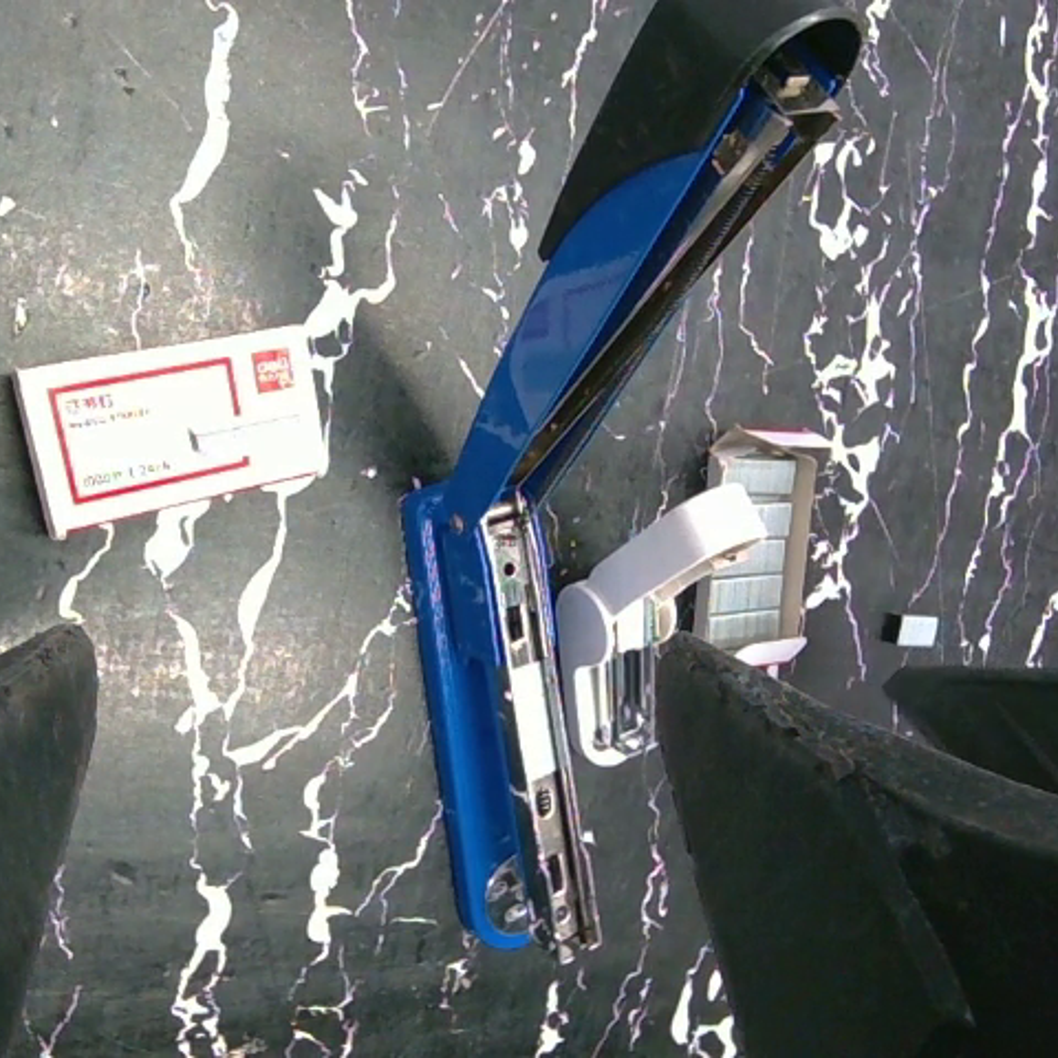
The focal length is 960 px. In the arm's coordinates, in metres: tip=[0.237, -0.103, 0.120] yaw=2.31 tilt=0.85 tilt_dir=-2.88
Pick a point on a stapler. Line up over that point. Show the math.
Stapler: pixel (713, 120)
Going straight down, the gripper lands at: (183, 553)
Gap right in the picture ≈ 0.053 m
Gap up in the picture ≈ 0.083 m
Picture right, in the arm's axes = (cos(yaw), sin(yaw)) = (cos(2.31), sin(2.31)) = (-0.674, 0.739)
Picture up, in the arm's axes = (-sin(yaw), cos(yaw)) = (-0.739, -0.674)
Move = gap right × picture right + gap up × picture up = 0.053 × (-0.674, 0.739) + 0.083 × (-0.739, -0.674) = (-0.097, -0.017) m
New position = tip + move = (0.237, -0.103) + (-0.097, -0.017) = (0.140, -0.120) m
Distance to move = √((-0.097)² + (-0.017)²) = 0.098 m
Lined up before the move (within 0.02 m)? 0.098 ≥ 0.02, so no
